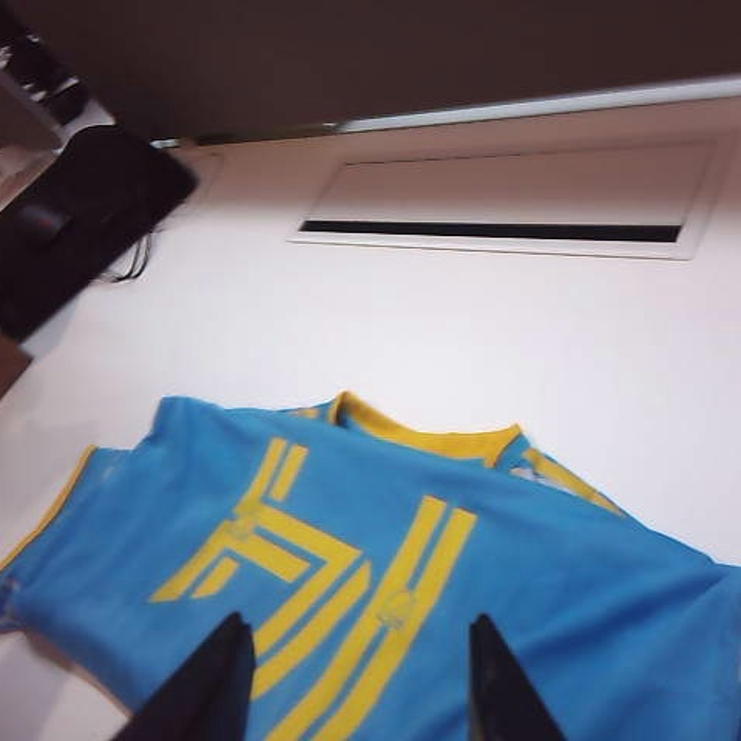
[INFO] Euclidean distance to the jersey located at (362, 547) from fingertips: 33.5cm.
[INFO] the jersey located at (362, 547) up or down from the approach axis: Down.
